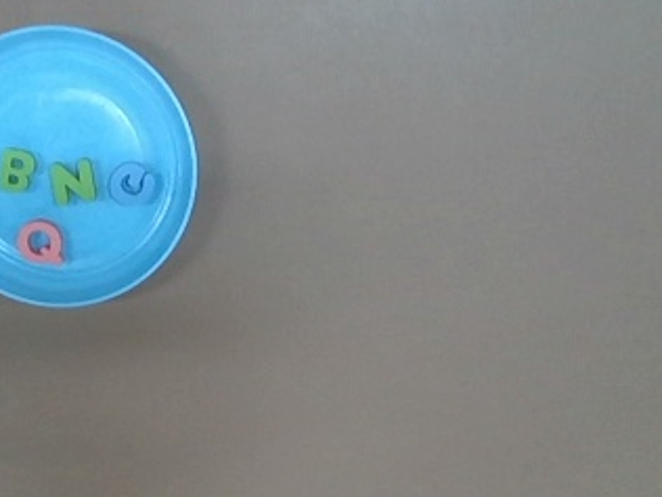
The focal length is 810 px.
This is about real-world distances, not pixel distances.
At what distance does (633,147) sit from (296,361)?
0.949 feet

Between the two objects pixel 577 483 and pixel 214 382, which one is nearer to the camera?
pixel 214 382

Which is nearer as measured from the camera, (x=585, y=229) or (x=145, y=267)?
(x=145, y=267)

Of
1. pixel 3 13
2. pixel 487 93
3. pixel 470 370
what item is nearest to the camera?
pixel 3 13

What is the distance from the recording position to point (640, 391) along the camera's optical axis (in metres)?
0.66

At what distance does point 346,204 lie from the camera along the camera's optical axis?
1.969 feet

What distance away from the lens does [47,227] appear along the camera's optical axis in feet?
1.87

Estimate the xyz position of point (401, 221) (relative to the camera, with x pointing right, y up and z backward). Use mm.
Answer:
(49, 20, -607)

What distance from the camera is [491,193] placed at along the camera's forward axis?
610mm

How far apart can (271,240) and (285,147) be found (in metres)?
0.07

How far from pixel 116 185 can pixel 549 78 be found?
317 mm

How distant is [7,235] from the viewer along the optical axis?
1.868ft

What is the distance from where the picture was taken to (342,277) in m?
0.61

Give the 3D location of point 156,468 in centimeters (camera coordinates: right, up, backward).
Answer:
(-13.8, -17.4, -62.7)

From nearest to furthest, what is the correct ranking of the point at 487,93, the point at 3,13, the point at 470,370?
1. the point at 3,13
2. the point at 487,93
3. the point at 470,370

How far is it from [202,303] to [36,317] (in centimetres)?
12.6

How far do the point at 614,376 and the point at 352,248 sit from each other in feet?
0.74

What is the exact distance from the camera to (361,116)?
1.929 feet

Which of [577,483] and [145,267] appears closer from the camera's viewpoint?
[145,267]

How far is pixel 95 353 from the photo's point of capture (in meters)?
0.60

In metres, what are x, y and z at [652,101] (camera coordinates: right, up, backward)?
(0.225, 0.104, -0.609)

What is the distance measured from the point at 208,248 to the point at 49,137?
141 millimetres

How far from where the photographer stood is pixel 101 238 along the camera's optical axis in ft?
1.90
